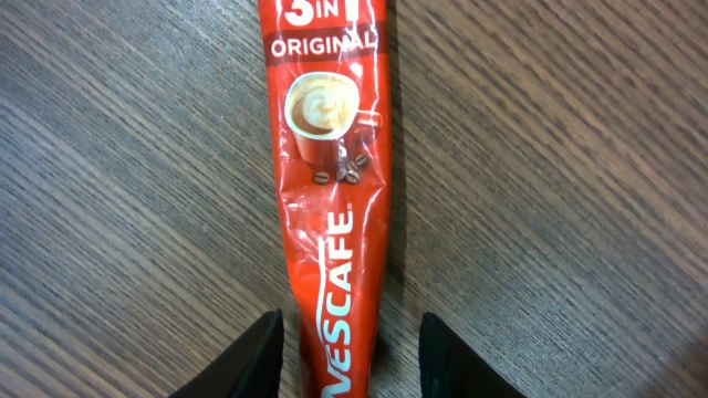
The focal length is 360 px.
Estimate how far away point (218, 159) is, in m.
0.098
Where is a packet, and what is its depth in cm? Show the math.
Pixel: (325, 48)
Edges: (278, 200), (390, 194)
Apparent size = √((390 − 278)² + (200 − 194)²) = 112 px
True size ≈ 2.7 cm
Distance = focal length × true size ÷ apparent size = 360 × 2.7 ÷ 112 = 8.7 cm
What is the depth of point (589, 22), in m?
0.089
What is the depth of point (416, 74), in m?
0.093
